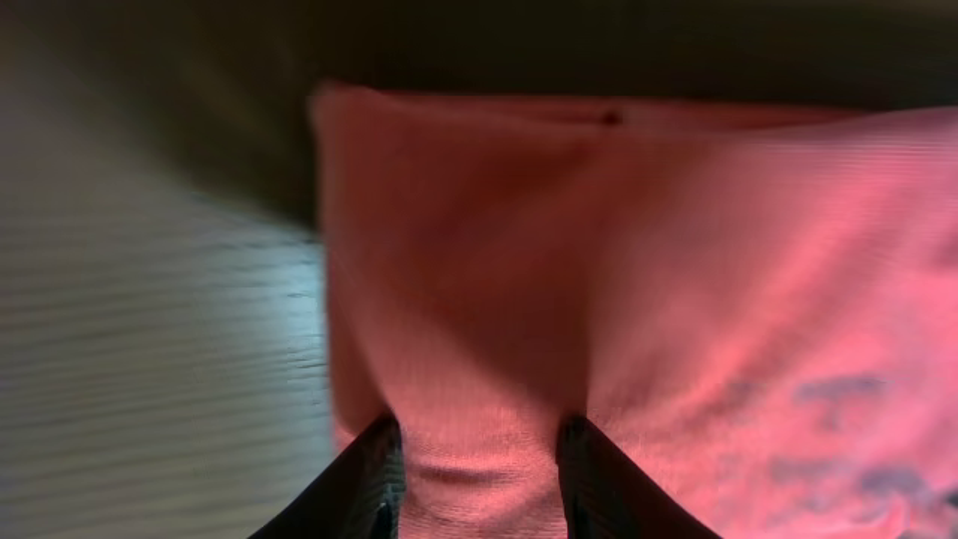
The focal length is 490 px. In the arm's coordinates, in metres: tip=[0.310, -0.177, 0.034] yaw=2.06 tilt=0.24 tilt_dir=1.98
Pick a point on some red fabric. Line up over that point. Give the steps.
Red fabric: pixel (600, 256)
Where the gripper would land: (463, 393)
Error right in the image ~ 0.033 m
Error up in the image ~ 0.028 m
Image right, in the arm's axes = (cos(yaw), sin(yaw)) = (cos(2.06), sin(2.06)) = (-0.470, 0.883)
Image up, in the arm's axes = (-sin(yaw), cos(yaw)) = (-0.883, -0.470)
Move = error right * image right + error up * image up = 0.033 * (-0.470, 0.883) + 0.028 * (-0.883, -0.470) = (-0.040, 0.016) m
Goal = tip + move = (0.310, -0.177) + (-0.040, 0.016) = (0.270, -0.161) m
Distance to move = sqrt((-0.040)**2 + 0.016**2) = 0.043 m
Lined up already (within 0.02 m)? 0.043 >= 0.02, so no
